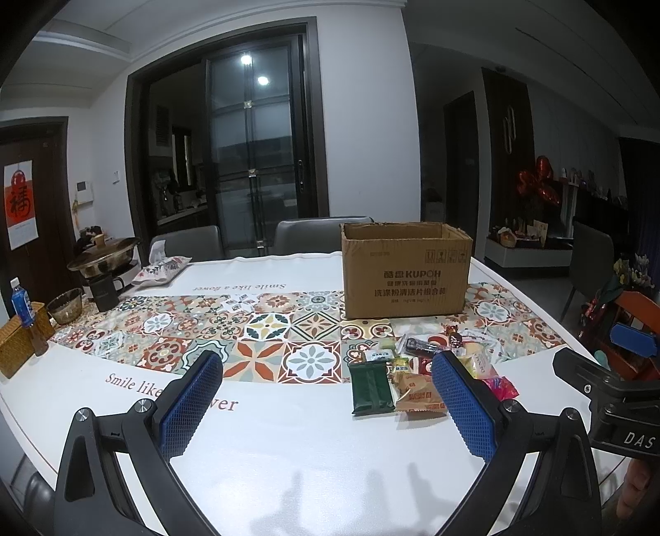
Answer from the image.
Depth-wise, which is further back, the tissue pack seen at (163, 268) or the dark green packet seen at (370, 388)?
tissue pack

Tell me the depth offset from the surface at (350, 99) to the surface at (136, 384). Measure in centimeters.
-96.4

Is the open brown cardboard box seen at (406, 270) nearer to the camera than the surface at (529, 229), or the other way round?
open brown cardboard box seen at (406, 270)

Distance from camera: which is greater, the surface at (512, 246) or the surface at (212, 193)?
surface at (512, 246)

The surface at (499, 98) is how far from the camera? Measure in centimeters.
165.8

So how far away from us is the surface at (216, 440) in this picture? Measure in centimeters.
23.4

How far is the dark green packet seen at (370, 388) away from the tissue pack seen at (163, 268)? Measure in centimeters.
71.2

